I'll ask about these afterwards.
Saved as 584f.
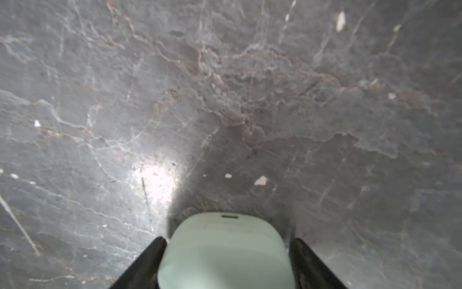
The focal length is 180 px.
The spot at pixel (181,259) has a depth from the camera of 7 centimeters.
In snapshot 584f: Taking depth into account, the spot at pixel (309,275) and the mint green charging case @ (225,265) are 3 centimeters apart.
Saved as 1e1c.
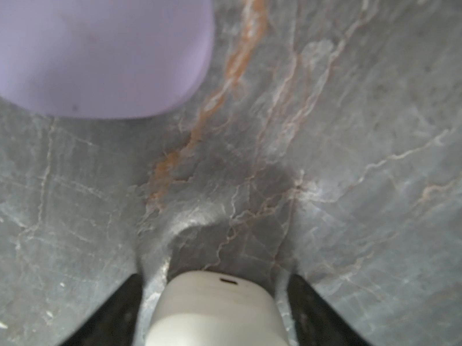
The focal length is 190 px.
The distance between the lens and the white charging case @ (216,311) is 7 centimeters.
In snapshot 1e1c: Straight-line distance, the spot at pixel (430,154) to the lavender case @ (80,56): 12 centimeters.
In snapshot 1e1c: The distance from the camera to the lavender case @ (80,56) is 4 centimeters.
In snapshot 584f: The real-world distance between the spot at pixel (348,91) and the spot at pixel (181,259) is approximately 10 centimeters.
